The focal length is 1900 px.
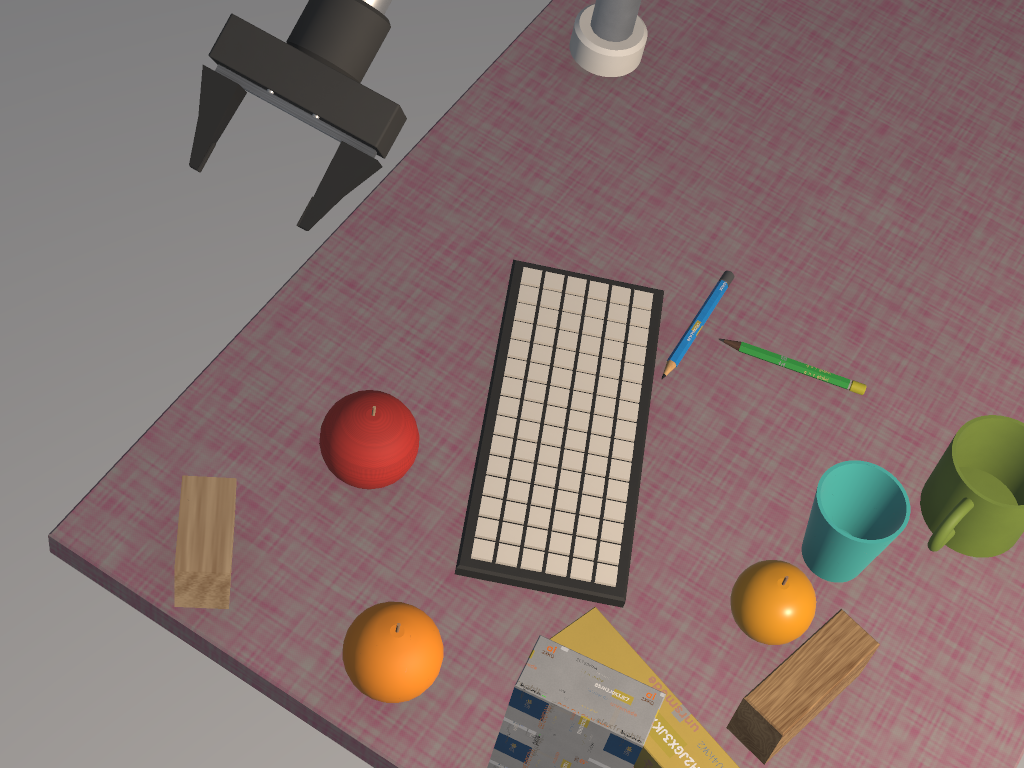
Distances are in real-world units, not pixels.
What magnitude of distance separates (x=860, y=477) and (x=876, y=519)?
0.039 m

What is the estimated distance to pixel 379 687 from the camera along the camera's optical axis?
4.346 feet

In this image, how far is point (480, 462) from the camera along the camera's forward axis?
147.5cm

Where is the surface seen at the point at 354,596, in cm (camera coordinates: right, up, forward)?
(-11.7, -15.8, 141.0)

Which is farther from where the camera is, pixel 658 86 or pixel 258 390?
pixel 658 86

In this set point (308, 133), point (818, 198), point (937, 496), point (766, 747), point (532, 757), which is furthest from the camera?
point (308, 133)

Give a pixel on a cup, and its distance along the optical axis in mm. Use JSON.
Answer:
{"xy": [858, 514], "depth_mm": 1482}

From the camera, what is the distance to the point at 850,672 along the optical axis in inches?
54.10

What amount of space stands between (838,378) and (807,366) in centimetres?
2.7

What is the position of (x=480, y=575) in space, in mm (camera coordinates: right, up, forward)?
(-24, -144, 1426)

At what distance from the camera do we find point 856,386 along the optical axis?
157.6 cm

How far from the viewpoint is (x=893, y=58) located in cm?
181.4

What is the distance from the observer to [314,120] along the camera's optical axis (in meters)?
1.252

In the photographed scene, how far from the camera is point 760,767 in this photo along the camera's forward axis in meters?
1.380

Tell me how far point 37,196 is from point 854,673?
4.460 feet

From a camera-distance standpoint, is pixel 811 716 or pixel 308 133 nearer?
pixel 811 716

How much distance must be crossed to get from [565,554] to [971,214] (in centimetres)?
54.5

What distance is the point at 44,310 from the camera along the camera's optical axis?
2.272 meters

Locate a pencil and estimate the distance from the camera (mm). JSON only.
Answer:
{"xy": [698, 322], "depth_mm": 1589}
